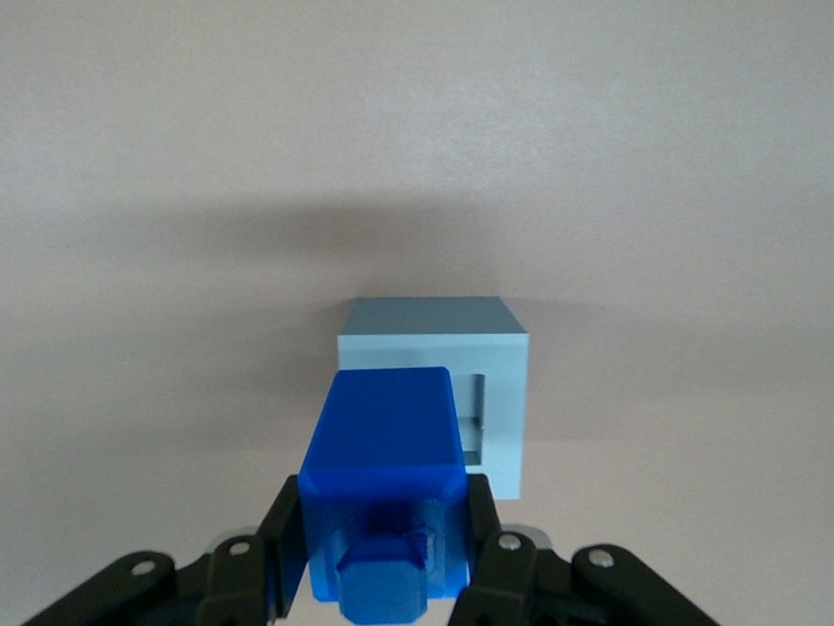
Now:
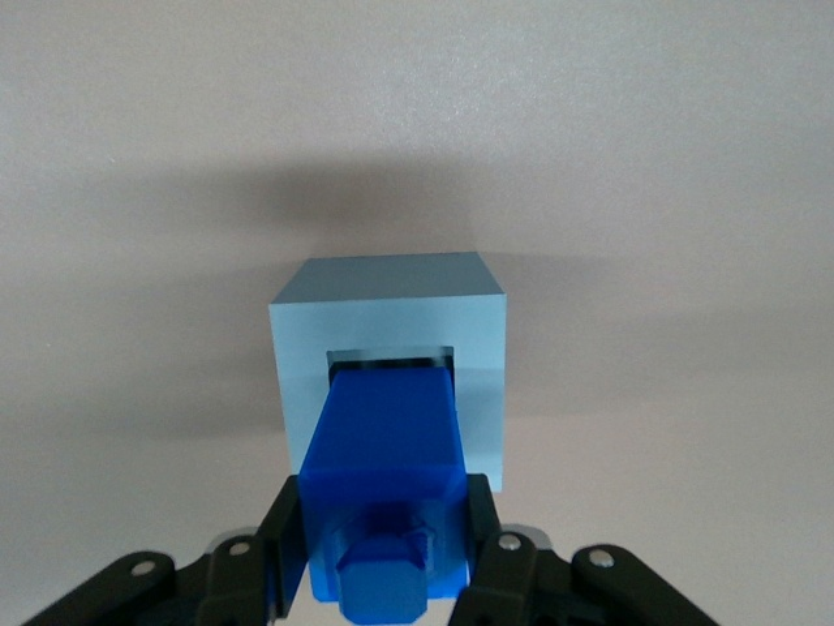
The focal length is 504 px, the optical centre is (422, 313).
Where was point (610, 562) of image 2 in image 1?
on the gripper
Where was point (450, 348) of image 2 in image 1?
[480, 376]
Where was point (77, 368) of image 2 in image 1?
[138, 387]
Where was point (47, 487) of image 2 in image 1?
[102, 495]
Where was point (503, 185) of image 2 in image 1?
[525, 236]
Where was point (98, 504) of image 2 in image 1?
[145, 513]
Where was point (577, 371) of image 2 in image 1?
[590, 404]
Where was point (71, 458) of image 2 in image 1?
[125, 469]
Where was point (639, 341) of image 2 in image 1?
[647, 378]
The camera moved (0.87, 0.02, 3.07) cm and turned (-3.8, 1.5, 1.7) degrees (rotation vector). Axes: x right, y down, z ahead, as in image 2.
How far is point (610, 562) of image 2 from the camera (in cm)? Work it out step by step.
In image 1: it moves with the camera, so can't triangulate
Depth: about 9.9 cm
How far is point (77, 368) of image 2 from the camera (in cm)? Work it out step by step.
In image 1: (138, 387)
Lens distortion: small
With the camera's turn undone = (138, 387) rotated by (3.8, -1.5, -1.7) degrees = (125, 363)
Shift in x = 125 - 77 = 48 px
Pixels from centre = 125 - 422 = -297 px
Depth = (focal length * move right - pixels from centre * move ahead) / shift = (504 * 0.87 - (-297) * 3.07) / 48 = (438.48 - (-911.79)) / 48 = 1350.27 / 48 = 28.1 cm
